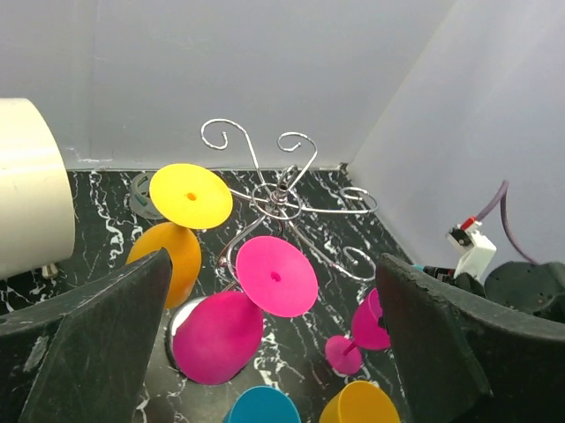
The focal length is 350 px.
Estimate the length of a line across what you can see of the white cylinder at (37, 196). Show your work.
Physical size ≈ 21.0 cm
Opposite edges: (37, 110), (37, 267)
Apparent size = 267 − 110 = 157 px
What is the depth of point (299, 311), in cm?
26.9
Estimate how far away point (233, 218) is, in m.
0.793
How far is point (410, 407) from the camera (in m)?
0.110
